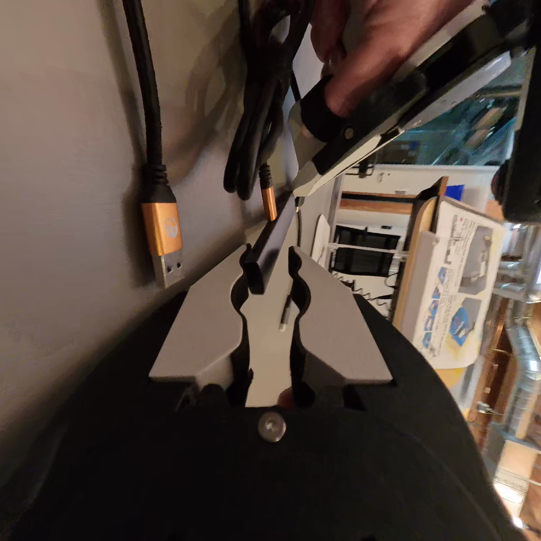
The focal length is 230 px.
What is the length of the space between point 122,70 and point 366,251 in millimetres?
2360

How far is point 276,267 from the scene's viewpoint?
8.91 inches

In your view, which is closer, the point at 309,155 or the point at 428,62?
the point at 428,62

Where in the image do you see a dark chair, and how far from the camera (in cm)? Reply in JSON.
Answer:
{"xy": [363, 257], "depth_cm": 224.6}

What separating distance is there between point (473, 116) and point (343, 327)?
5.931 m

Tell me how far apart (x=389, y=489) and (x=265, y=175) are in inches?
5.07

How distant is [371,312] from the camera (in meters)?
0.085

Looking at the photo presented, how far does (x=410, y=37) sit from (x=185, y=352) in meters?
0.161

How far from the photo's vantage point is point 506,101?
3.491 m

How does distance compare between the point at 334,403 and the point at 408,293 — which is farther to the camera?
the point at 408,293

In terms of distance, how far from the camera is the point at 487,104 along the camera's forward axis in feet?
12.430

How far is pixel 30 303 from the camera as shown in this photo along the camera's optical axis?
2.19 inches

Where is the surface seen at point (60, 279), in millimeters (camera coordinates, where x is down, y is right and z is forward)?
(2, -56, 60)

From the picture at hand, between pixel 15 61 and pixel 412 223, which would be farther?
pixel 412 223

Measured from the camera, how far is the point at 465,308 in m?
0.427

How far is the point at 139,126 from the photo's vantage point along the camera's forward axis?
73 mm

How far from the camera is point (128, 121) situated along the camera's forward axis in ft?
0.229

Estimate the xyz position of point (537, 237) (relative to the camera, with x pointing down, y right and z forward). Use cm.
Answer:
(-33.6, 275.5, 234.2)

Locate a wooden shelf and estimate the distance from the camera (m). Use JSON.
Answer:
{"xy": [377, 199], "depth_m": 1.869}
